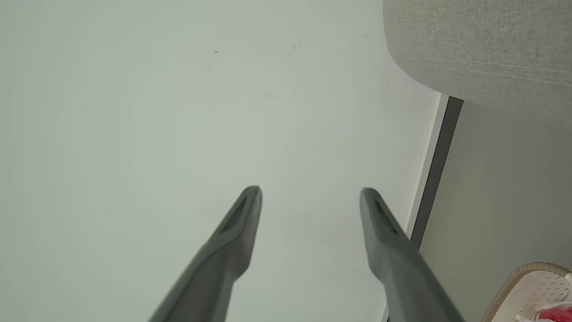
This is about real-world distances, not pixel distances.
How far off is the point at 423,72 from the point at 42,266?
3.355 feet

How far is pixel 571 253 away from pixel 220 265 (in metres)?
0.581

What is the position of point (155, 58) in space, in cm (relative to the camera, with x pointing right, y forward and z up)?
(-27.1, 60.5, 21.1)

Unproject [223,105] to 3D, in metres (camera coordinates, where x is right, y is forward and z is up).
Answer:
(-0.141, 0.645, 0.124)

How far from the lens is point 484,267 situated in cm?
56.4

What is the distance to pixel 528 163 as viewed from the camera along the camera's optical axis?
47.3 cm

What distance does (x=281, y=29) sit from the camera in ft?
1.945

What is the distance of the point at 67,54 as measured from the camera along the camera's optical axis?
594 millimetres

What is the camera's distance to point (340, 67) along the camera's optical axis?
62.2cm

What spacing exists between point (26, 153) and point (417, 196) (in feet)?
3.184

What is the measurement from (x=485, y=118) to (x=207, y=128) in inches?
25.44

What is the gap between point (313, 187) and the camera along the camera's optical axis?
72.3cm

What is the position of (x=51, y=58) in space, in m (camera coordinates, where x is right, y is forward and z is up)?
(-0.476, 0.594, 0.207)

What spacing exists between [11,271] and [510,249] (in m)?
1.252

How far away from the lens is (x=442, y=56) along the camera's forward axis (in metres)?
0.244

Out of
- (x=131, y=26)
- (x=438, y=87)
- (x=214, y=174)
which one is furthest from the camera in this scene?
(x=214, y=174)

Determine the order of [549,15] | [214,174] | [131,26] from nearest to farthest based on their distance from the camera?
[549,15], [131,26], [214,174]

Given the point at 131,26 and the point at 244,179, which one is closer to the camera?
the point at 131,26

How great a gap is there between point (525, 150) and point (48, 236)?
113.2 centimetres

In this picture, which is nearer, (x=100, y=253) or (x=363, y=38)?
(x=363, y=38)

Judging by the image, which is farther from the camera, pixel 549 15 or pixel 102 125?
pixel 102 125

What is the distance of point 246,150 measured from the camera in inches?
26.93

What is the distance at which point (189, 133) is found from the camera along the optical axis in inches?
26.15
